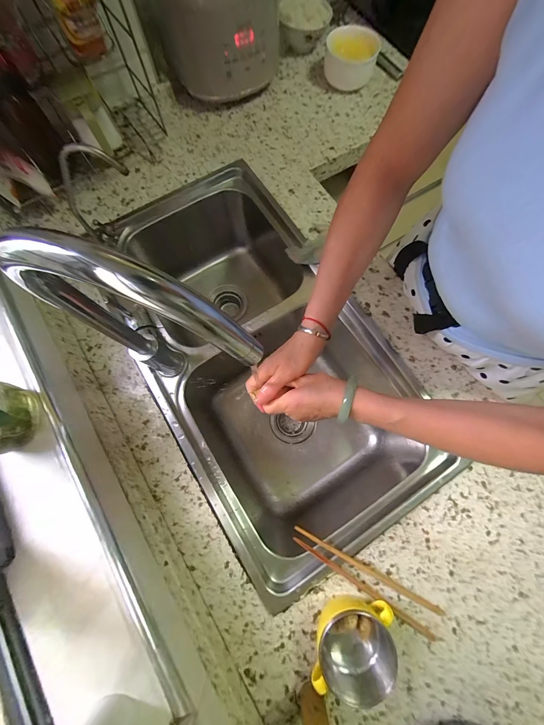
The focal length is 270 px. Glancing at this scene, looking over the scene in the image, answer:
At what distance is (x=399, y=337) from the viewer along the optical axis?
503 millimetres

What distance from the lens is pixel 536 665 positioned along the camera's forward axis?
37.8 centimetres

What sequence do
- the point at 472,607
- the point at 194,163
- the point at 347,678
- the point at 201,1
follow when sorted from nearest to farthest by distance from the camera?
the point at 347,678 → the point at 472,607 → the point at 201,1 → the point at 194,163

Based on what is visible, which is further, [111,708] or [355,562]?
[355,562]

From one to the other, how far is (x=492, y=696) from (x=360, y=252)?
2.040ft

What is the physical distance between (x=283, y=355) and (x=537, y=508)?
1.561 ft

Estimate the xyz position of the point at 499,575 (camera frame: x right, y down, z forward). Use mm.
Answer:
(338, 316, 403)

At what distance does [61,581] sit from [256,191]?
27.87 inches

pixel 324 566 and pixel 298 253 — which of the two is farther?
pixel 298 253

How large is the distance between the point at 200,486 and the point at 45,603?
0.668ft

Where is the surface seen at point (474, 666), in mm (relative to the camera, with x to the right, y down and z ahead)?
(281, 420, 376)

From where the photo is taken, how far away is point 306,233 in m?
0.560

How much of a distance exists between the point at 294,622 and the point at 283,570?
0.201 feet

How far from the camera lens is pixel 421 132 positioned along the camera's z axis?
0.836ft

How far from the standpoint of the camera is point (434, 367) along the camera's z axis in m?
0.486

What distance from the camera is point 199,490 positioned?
17.05 inches

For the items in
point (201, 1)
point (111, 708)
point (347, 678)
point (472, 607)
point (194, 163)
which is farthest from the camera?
point (194, 163)

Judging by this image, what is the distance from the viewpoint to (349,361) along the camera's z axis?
2.030ft

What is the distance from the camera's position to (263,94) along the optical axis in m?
0.651

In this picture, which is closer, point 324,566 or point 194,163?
point 324,566

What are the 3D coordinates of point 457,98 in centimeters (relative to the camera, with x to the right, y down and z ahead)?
(15.4, -22.0, 22.6)

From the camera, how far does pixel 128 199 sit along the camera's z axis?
57.8 centimetres

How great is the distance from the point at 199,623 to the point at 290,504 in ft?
0.901
